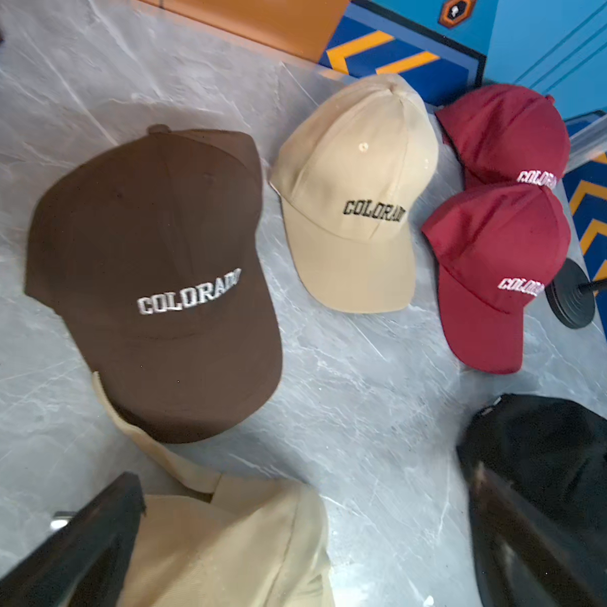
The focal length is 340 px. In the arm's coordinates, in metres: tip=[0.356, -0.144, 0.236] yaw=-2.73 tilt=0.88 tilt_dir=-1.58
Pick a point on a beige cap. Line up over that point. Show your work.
Beige cap: at (354, 167)
Going straight down, the gripper lands at: (197, 442)
Offset right in the image ≈ 0.118 m
Offset up in the image ≈ 0.232 m
Image right, in the arm's axes = (cos(yaw), sin(yaw)) = (cos(-2.73), sin(-2.73)) = (-0.916, -0.400)
Image up, in the arm's axes = (-sin(yaw), cos(yaw)) = (0.400, -0.916)
Move = offset right × image right + offset up × image up = 0.118 × (-0.916, -0.400) + 0.232 × (0.400, -0.916) = (-0.015, -0.260) m
New position = tip + move = (0.356, -0.144) + (-0.015, -0.260) = (0.341, -0.404) m
Distance to move = √((-0.015)² + (-0.260)²) = 0.260 m
Lined up already (within 0.02 m)? 0.260 ≥ 0.02, so no
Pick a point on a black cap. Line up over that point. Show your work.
Black cap: at (570, 462)
Going straight down, the gripper lands at: (197, 442)
Offset right in the image ≈ 0.352 m
Offset up in the image ≈ -0.027 m
Image right, in the arm's axes = (cos(yaw), sin(yaw)) = (cos(-2.73), sin(-2.73)) = (-0.916, -0.400)
Image up, in the arm's axes = (-sin(yaw), cos(yaw)) = (0.400, -0.916)
Move = offset right × image right + offset up × image up = 0.352 × (-0.916, -0.400) + (-0.027) × (0.400, -0.916) = (-0.333, -0.116) m
New position = tip + move = (0.356, -0.144) + (-0.333, -0.116) = (0.023, -0.260) m
Distance to move = √((-0.333)² + (-0.116)²) = 0.353 m
Lined up already (within 0.02 m)? 0.353 ≥ 0.02, so no
